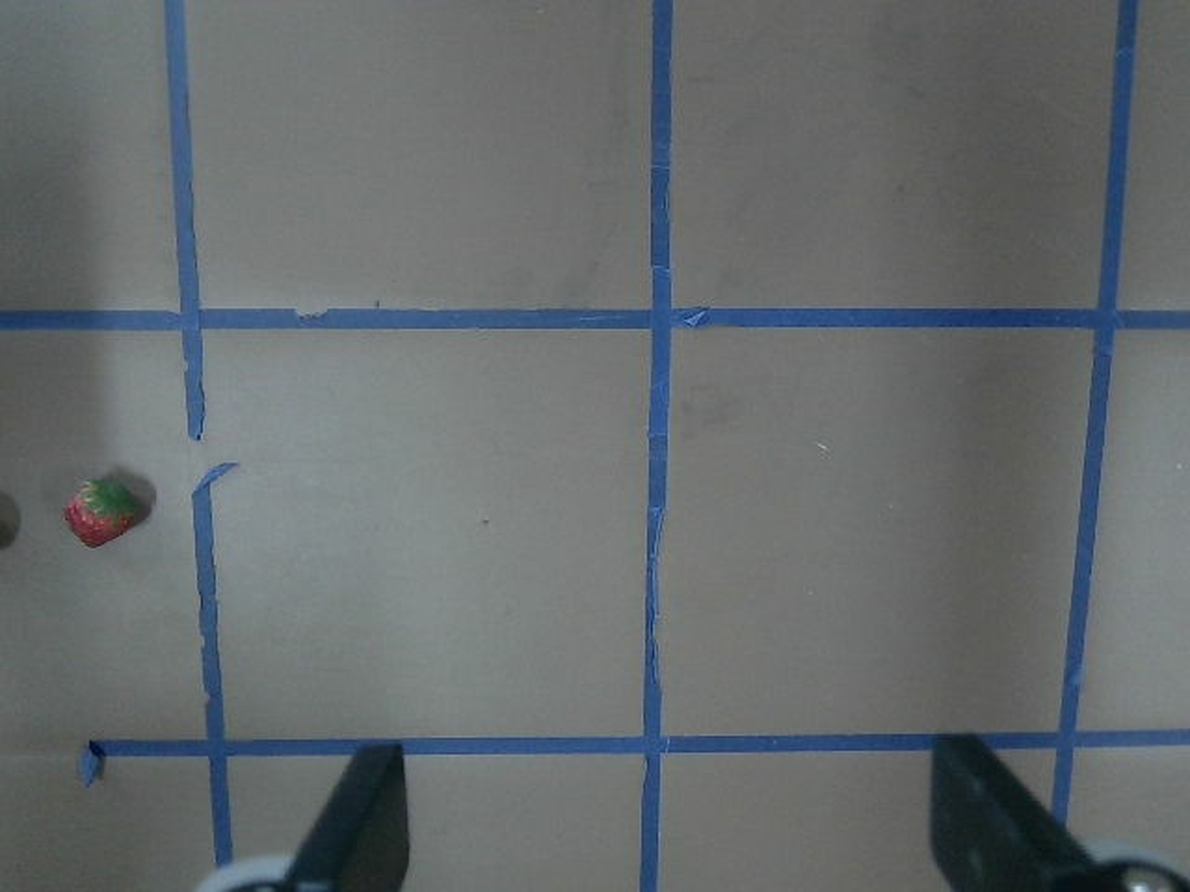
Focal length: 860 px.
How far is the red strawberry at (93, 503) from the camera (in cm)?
43.0
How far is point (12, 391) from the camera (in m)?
0.451
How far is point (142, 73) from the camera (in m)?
0.426
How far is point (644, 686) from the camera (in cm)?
48.7
